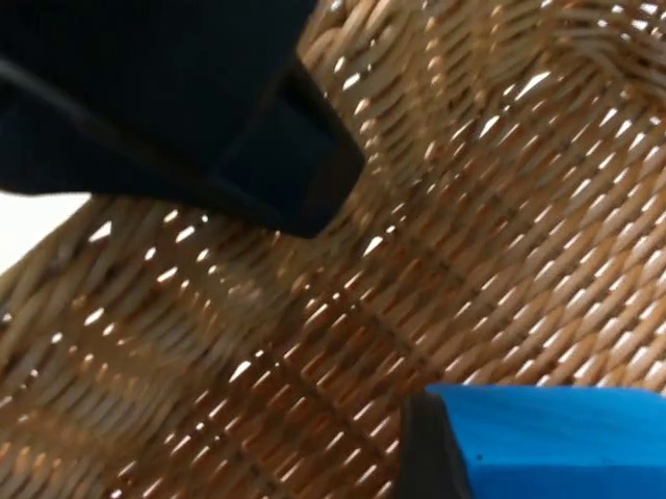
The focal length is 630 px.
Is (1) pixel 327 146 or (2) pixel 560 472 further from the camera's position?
(1) pixel 327 146

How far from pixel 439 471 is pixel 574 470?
0.101ft

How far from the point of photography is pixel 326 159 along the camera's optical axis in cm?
13.2

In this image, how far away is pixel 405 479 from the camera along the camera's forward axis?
0.279 feet

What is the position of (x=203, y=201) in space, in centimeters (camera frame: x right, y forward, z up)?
(-2.4, 12.1, 1.3)

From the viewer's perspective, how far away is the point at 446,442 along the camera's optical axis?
9.6cm

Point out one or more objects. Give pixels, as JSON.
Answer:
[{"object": "blue cube", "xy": [562, 442]}]

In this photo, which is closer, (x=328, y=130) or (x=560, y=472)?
(x=560, y=472)

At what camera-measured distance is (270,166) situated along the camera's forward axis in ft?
0.41

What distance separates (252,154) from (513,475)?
2.85 inches

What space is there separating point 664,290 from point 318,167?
130 millimetres

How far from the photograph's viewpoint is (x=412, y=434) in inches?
3.83

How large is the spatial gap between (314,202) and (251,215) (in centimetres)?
1.6

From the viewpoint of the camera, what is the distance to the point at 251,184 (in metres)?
0.12

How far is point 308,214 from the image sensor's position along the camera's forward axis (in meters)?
0.14

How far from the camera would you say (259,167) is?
0.400ft

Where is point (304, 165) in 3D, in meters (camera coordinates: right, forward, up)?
(-0.006, 0.129, 0.021)
